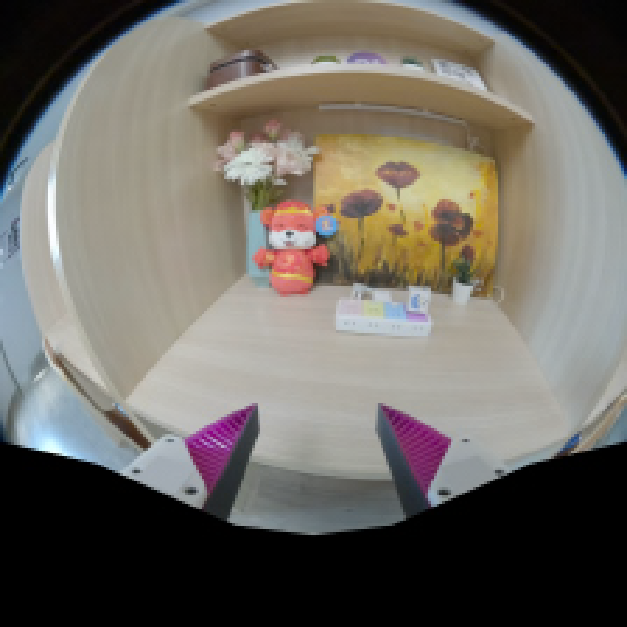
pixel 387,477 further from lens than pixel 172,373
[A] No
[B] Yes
A
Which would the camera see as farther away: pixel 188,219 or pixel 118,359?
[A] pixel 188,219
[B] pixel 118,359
A
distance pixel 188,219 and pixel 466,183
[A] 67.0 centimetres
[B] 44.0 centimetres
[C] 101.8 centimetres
A
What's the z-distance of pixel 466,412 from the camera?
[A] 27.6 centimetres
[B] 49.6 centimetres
A
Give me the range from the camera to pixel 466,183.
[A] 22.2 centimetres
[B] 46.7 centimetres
B
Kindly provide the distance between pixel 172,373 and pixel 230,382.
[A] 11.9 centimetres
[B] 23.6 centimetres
A
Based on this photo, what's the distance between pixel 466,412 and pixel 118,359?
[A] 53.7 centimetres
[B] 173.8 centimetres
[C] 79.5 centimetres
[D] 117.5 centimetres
A
